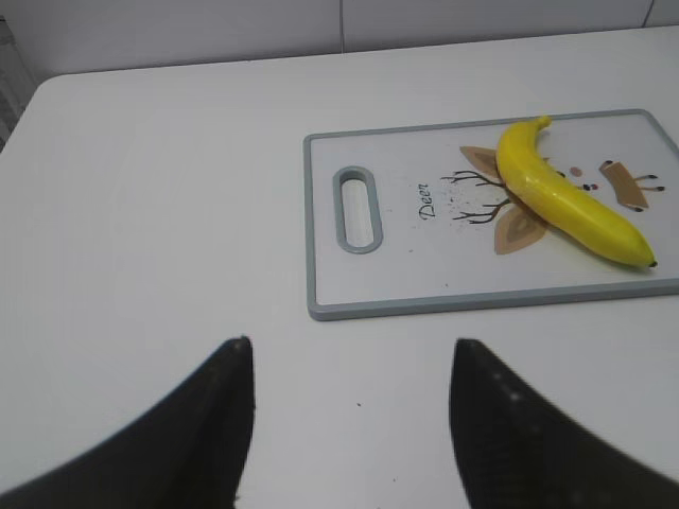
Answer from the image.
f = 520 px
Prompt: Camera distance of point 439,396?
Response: Approx. 36.5 centimeters

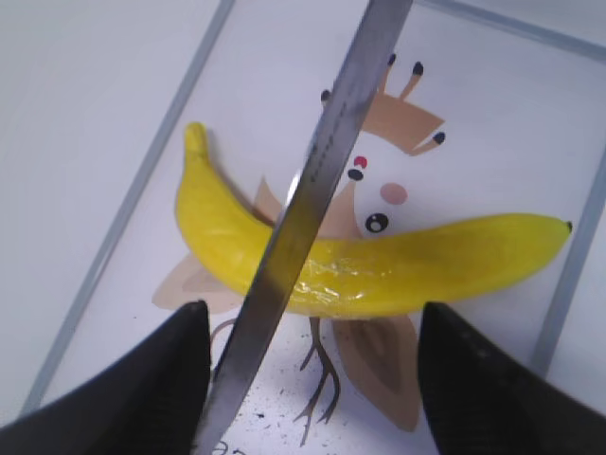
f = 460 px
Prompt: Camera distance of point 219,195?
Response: Approx. 22.2 centimeters

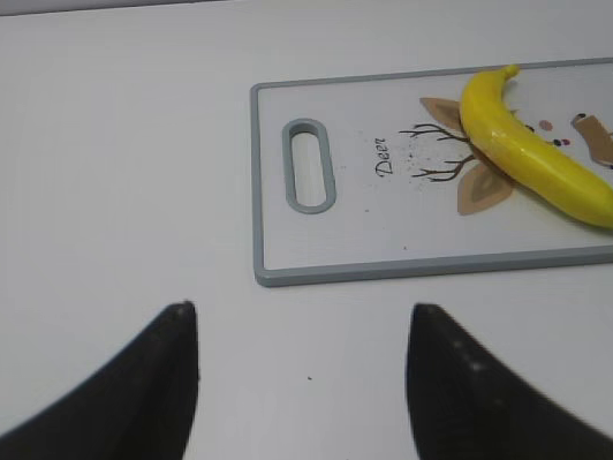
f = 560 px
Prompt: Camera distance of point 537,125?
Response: Approx. 50.1 centimeters

